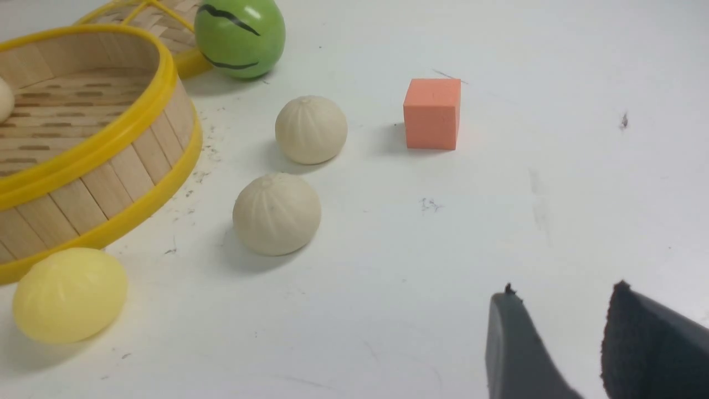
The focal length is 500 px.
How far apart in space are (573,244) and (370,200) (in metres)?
0.121

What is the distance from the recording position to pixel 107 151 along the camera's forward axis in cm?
29.5

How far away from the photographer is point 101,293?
0.259 metres

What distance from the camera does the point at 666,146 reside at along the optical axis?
31.9cm

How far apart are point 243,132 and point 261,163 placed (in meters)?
0.045

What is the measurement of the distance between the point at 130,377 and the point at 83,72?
0.305m

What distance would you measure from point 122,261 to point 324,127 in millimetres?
150

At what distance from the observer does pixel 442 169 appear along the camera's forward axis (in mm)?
332

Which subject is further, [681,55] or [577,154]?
[681,55]

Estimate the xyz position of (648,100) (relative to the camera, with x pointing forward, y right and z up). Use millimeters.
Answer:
(356, 200, 77)

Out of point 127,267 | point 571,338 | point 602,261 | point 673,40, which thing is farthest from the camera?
point 673,40

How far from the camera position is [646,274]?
0.833 feet

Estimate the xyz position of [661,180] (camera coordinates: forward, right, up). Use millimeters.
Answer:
(299, 175, 16)

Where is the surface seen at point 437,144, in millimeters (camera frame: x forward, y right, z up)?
(343, 50, 44)

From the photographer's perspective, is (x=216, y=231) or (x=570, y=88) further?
(x=570, y=88)

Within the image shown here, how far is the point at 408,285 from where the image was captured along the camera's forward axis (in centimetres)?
26.7

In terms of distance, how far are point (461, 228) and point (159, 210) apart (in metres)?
0.199

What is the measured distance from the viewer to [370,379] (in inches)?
9.16

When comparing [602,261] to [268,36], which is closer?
[602,261]

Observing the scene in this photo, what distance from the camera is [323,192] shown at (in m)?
0.330

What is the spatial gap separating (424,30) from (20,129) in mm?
349

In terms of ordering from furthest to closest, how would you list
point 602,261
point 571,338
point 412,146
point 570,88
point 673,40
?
point 673,40
point 570,88
point 412,146
point 602,261
point 571,338

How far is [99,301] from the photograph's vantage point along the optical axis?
25.8 centimetres
